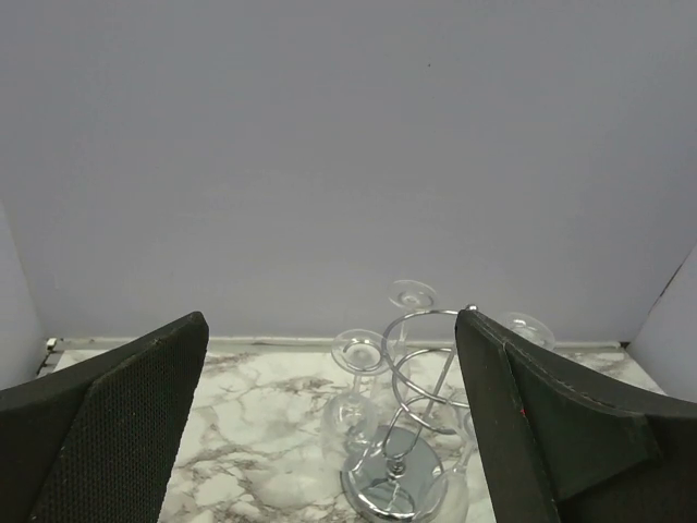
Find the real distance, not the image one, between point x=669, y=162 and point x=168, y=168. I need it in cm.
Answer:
81.4 cm
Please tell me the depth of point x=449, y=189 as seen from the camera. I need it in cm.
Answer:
68.5 cm
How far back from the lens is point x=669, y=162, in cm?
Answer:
72.5 cm
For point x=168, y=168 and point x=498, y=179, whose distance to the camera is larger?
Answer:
point x=498, y=179
